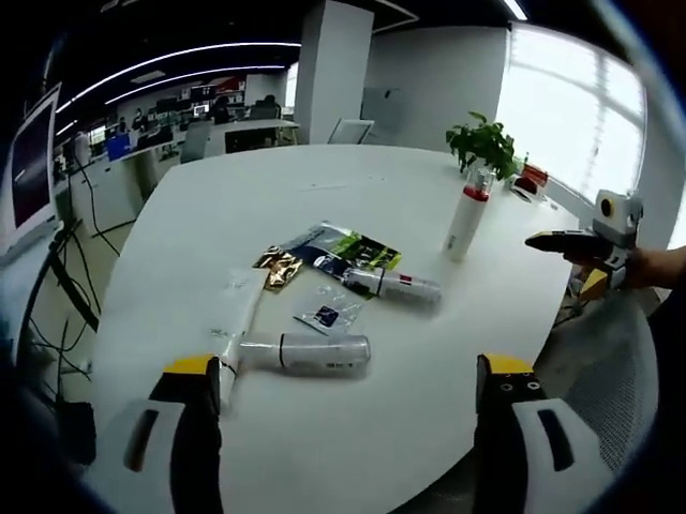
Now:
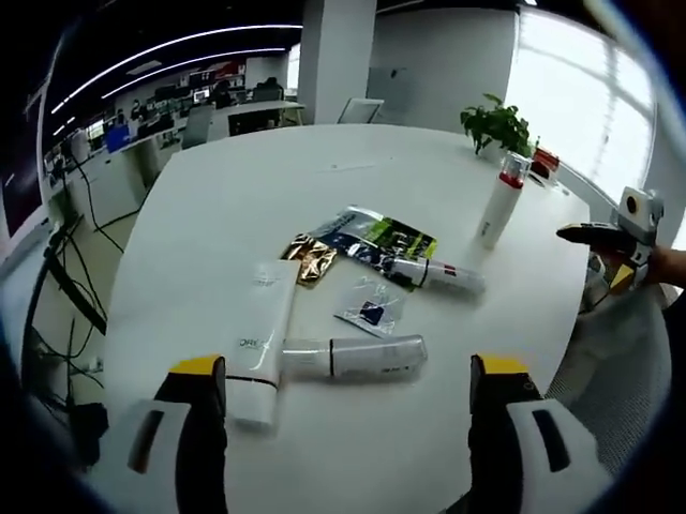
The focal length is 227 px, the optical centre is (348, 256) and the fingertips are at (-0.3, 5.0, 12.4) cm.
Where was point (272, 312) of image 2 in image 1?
[237, 311]
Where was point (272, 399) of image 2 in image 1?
[230, 382]
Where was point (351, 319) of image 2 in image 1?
[307, 321]
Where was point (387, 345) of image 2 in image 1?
[332, 343]
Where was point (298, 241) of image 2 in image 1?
[270, 252]
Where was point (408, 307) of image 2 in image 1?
[365, 313]
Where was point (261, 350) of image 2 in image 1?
[227, 343]
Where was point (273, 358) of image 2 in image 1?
[234, 349]
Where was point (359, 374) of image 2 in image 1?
[307, 366]
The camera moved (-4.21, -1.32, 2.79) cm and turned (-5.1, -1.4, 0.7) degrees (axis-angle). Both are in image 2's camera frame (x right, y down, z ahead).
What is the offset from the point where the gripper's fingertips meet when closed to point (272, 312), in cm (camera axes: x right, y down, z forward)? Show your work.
In image 1: (237, 311)
Lens distortion: too large to triangulate
Depth by eye ≈ 20.3 cm
Right of the camera ≈ -7.2 cm
Down from the camera ≈ 5.4 cm
From the fingertips = (right, down, depth) − fingertips = (-7.2, 5.4, 20.3) − (-0.3, 5.0, 12.4) = (-6.9, 0.4, 7.9) cm
Would the fingertips close on that exact spot? no
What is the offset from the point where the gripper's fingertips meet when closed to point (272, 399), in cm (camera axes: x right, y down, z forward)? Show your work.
In image 1: (230, 382)
Lens distortion: large, but it has little effect on this depth
Corrected for the turn = (230, 382) rotated by (5.1, 1.4, -0.7) degrees = (243, 357)
Disparity in y = 357 − 399 = -42 px
Pixels from centre = 357 − 256 = 101 px
Depth = (focal length × move down − pixels from centre × move ahead) / disparity = (227 × (-1.32) − 101 × 2.79) / (-42) = (-299.64 − 281.79) / (-42) = -581.43 / (-42) = 13.8 cm
Right of the camera ≈ -5.7 cm
Down from the camera ≈ 10.8 cm
From the fingertips = (right, down, depth) − fingertips = (-5.7, 10.8, 13.8) − (-0.3, 5.0, 12.4) = (-5.4, 5.8, 1.4) cm
Would the fingertips close on that exact spot? no
